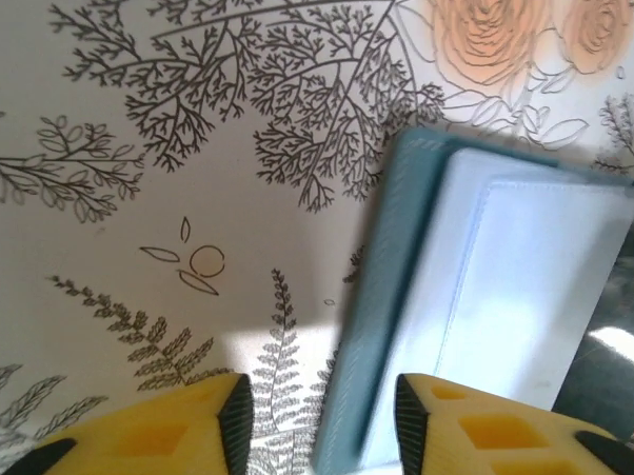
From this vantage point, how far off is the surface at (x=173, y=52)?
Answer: 7.2 cm.
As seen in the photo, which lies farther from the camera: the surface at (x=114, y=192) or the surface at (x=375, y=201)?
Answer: The surface at (x=375, y=201).
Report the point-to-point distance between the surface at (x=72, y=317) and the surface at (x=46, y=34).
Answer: 4.9 cm.
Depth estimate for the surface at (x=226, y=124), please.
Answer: 8.0 cm.
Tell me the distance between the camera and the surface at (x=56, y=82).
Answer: 6.6 cm.
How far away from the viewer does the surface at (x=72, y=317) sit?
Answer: 7.8 cm.
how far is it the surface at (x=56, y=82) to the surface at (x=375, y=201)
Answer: 6.8 cm.
